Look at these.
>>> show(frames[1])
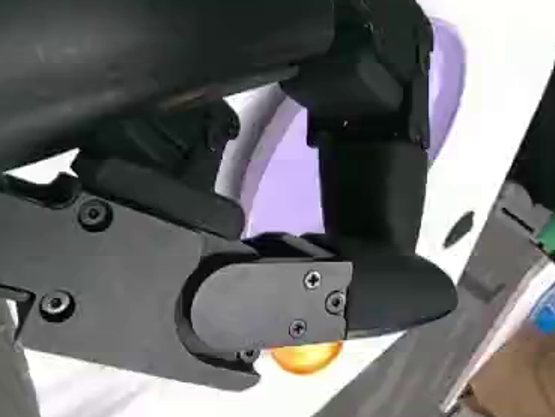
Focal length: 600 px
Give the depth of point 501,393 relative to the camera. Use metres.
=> ~1.28 meters
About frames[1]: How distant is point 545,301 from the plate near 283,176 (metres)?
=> ~1.08 meters
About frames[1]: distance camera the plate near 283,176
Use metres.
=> ~0.36 meters
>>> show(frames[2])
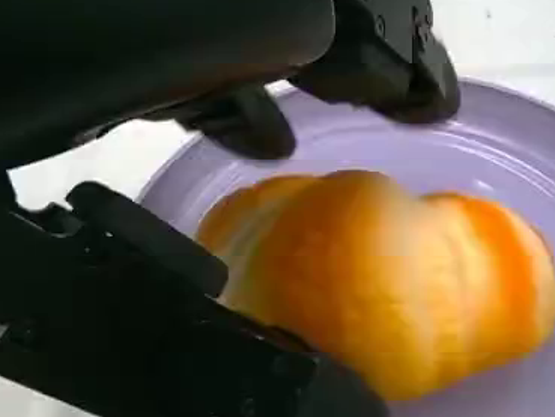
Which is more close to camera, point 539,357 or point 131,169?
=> point 539,357
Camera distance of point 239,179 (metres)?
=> ~0.25 meters
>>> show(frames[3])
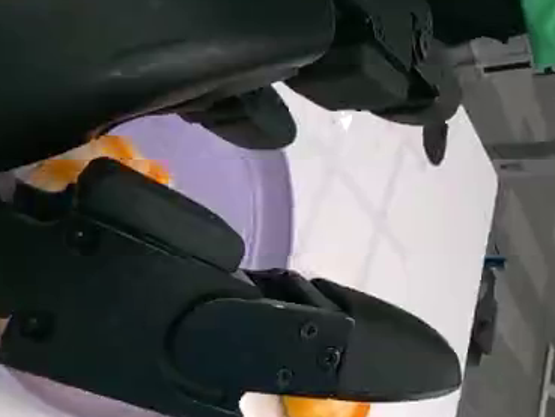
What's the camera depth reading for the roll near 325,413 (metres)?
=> ~0.37 meters
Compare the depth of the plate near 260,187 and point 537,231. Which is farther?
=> point 537,231
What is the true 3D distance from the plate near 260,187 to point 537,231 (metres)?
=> ~3.18 meters
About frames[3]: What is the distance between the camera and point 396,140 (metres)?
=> ~0.53 meters
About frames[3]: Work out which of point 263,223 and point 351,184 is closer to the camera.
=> point 263,223
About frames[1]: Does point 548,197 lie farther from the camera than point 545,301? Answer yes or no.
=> no
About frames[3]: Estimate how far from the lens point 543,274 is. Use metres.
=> ~3.25 meters
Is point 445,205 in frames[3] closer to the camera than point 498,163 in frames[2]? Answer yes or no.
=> no
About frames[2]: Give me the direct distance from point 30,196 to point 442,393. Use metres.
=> ~0.20 meters
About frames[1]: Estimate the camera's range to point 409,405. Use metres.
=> ~4.70 meters
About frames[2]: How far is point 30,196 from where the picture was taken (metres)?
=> ~0.28 meters
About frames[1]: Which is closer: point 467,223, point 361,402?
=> point 467,223
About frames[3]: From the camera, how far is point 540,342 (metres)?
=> ~3.18 meters
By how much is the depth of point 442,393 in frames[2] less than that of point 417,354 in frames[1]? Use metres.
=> 3.70 meters
